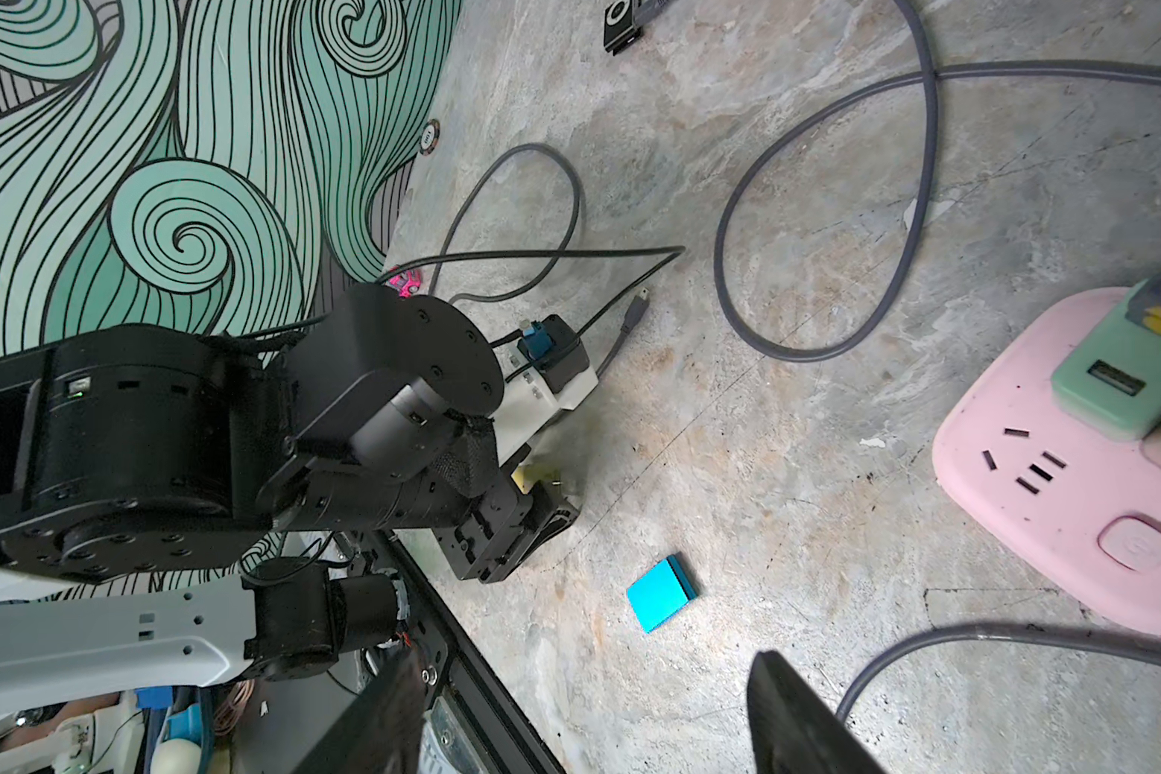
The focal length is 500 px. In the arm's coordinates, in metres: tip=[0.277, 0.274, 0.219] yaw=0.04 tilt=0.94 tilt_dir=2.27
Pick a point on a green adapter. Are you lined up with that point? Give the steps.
Green adapter: at (1141, 371)
Going straight down, the gripper lands at: (849, 583)
Error right in the image ≈ 0.103 m
Error up in the image ≈ 0.069 m
Image right, in the arm's axes = (cos(yaw), sin(yaw)) = (cos(0.04), sin(0.04)) = (0.999, 0.040)
Image up, in the arm's axes = (-sin(yaw), cos(yaw)) = (-0.040, 0.999)
Move = error right · image right + error up · image up = 0.103 · (0.999, 0.040) + 0.069 · (-0.040, 0.999) = (0.100, 0.073) m
New position = tip + move = (0.277, 0.274) + (0.100, 0.073) = (0.377, 0.347) m
Distance to move = √(0.100² + 0.073²) = 0.124 m
Lined up (within 0.02 m)? 0.124 ≥ 0.02, so no
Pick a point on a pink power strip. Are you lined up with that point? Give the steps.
Pink power strip: at (1086, 542)
Going straight down, the gripper lands at: (849, 583)
Error right in the image ≈ 0.088 m
Error up in the image ≈ 0.022 m
Image right, in the arm's axes = (cos(yaw), sin(yaw)) = (cos(0.04), sin(0.04)) = (0.999, 0.040)
Image up, in the arm's axes = (-sin(yaw), cos(yaw)) = (-0.040, 0.999)
Move = error right · image right + error up · image up = 0.088 · (0.999, 0.040) + 0.022 · (-0.040, 0.999) = (0.087, 0.025) m
New position = tip + move = (0.277, 0.274) + (0.087, 0.025) = (0.364, 0.299) m
Distance to move = √(0.087² + 0.025²) = 0.091 m
Lined up (within 0.02 m)? 0.091 ≥ 0.02, so no
